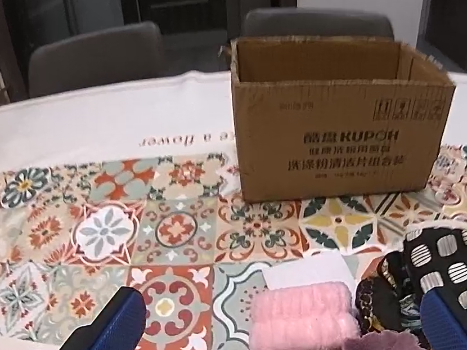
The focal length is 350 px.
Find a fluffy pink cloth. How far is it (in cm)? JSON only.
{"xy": [308, 319], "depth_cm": 23.3}
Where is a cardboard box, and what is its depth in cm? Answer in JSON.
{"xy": [329, 115], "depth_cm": 33.0}
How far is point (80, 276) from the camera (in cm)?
32.1
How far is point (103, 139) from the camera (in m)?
0.52
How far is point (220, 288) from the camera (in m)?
0.32
